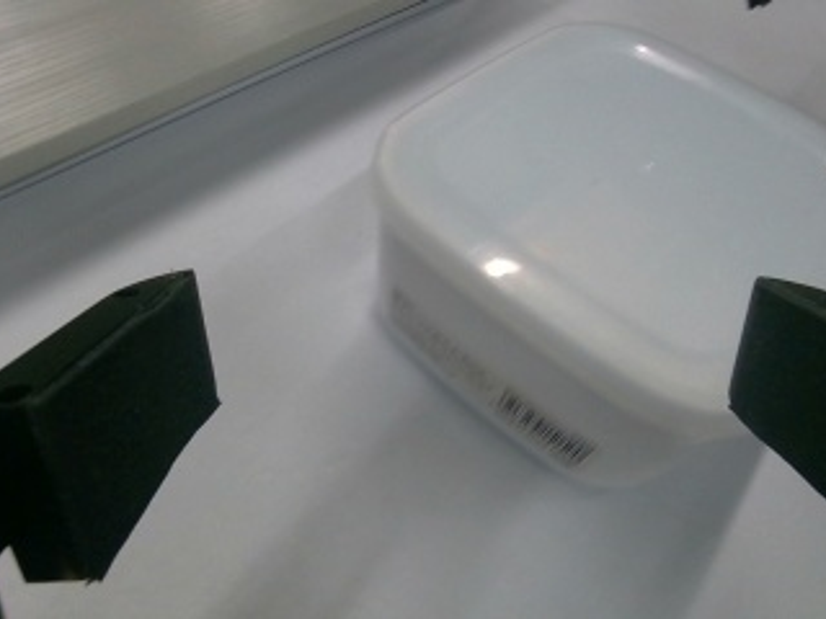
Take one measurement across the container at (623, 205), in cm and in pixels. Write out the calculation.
Actual span: about 12.7 cm
Edges: (478, 410), (715, 72)
Span in the image = sqrt((715 - 478)^2 + (410 - 72)^2) = 413 px
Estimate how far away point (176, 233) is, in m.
0.195
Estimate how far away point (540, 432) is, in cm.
15.5
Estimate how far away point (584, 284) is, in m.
0.129
